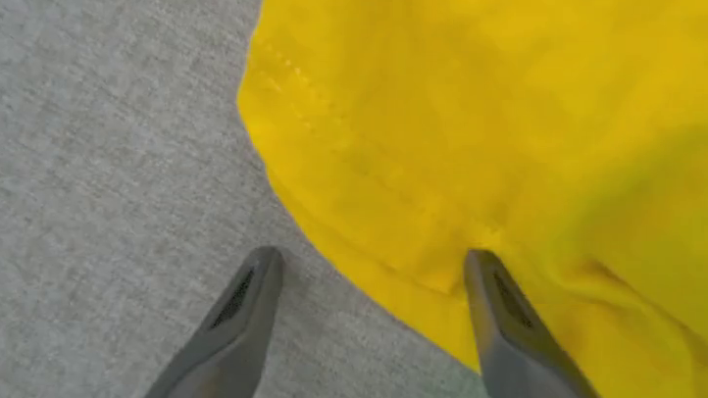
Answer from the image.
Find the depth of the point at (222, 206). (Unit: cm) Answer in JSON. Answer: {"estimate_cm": 10.3}
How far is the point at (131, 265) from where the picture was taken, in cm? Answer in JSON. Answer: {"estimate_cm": 10.4}
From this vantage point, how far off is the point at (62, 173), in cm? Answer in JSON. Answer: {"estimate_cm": 10.5}
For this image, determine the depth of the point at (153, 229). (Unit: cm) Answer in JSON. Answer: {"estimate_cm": 10.4}
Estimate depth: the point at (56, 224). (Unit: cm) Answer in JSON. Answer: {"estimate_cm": 10.5}
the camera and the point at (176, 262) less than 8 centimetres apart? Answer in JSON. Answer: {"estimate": false}
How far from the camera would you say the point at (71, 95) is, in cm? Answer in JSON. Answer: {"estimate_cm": 10.5}
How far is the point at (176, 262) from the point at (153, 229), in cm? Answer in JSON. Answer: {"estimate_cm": 0.8}
